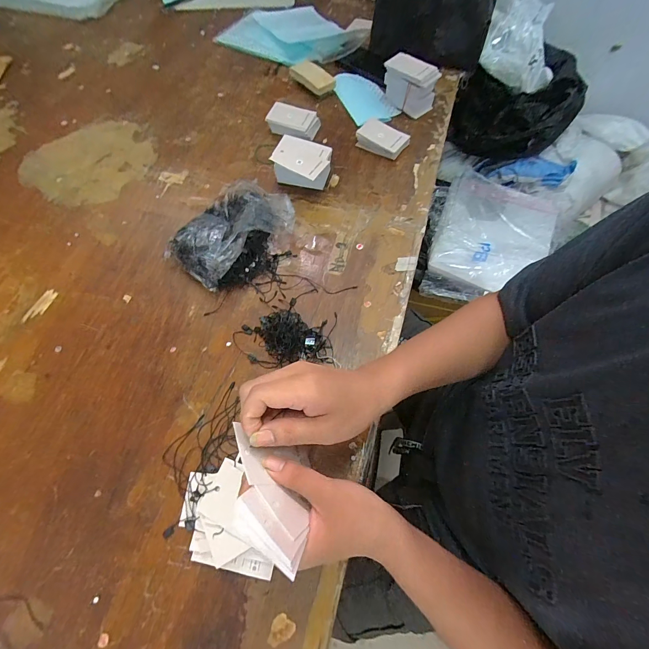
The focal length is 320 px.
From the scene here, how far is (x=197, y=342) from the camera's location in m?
0.417

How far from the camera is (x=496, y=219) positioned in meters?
0.960

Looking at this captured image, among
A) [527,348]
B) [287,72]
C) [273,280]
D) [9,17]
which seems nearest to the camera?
[527,348]

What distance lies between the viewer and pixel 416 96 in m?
0.584

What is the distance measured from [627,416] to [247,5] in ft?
3.640

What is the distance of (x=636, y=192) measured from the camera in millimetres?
1114

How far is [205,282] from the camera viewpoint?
43.1 cm

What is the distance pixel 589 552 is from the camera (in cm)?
21.0

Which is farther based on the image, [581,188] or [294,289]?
[581,188]

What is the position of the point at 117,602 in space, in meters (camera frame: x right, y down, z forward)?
(-0.197, 0.265, 0.303)

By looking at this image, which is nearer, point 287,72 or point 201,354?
point 201,354

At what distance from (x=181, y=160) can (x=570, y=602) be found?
72.7 cm

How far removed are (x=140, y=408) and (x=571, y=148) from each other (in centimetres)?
144.2

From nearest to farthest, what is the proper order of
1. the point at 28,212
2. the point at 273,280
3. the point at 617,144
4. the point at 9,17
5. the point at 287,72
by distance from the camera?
the point at 273,280 < the point at 28,212 < the point at 287,72 < the point at 9,17 < the point at 617,144

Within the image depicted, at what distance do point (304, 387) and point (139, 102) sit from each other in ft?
2.382

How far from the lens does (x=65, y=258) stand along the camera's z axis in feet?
1.561

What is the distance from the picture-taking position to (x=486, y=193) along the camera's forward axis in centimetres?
98.6

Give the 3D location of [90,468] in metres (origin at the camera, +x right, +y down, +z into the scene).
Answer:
(-0.261, 0.161, 0.355)

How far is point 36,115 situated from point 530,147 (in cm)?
123.6

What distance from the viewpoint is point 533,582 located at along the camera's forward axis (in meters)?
0.251

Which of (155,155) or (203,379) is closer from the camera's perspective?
(203,379)

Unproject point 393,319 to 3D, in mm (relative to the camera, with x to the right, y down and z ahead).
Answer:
(93, -6, 425)

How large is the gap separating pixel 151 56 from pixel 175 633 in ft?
3.249
